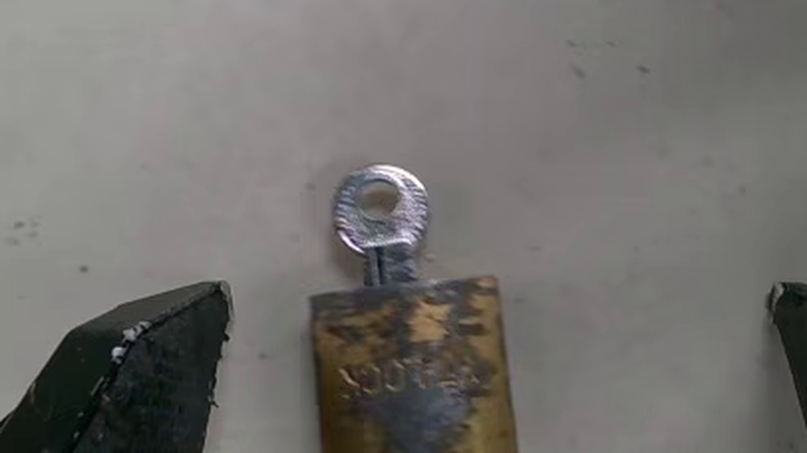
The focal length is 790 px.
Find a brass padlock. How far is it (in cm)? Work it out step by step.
Pixel: (412, 354)
Edges: (320, 408), (510, 389)
Apparent span = sqrt((510 - 320)^2 + (408 - 389)^2) = 191 px
Actual span: about 2.3 cm
Distance = focal length * actual span / apparent span = 790 * 2.3 / 191 = 9.5 cm
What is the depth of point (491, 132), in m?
0.107
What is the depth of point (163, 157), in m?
0.109
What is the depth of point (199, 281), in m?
0.105
